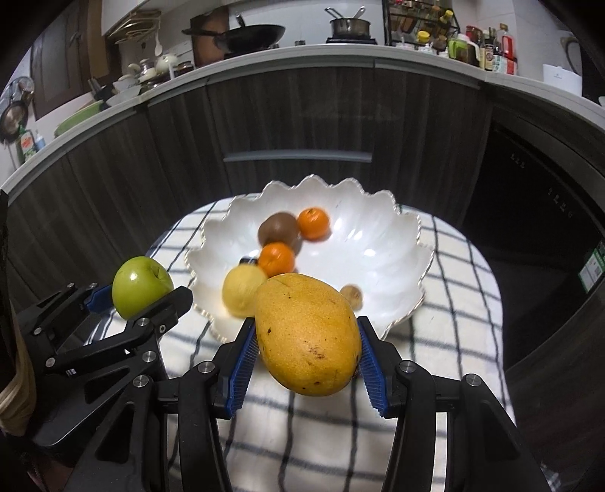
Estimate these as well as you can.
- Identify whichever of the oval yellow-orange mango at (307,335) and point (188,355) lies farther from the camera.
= point (188,355)
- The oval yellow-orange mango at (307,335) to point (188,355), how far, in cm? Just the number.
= 21.8
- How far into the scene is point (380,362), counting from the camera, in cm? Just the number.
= 8.0
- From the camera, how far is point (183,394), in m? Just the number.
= 0.060
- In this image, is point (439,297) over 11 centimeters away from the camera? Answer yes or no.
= yes
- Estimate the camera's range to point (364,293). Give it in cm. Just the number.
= 27.3
